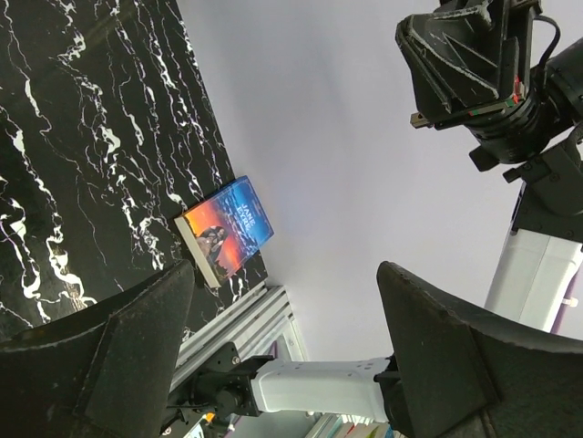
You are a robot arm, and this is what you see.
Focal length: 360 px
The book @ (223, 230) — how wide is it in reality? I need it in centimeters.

The true width of the book @ (223, 230) is 14.3 centimeters.

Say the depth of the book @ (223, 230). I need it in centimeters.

Relative to the camera, the book @ (223, 230) sits at a depth of 68.1 centimeters.

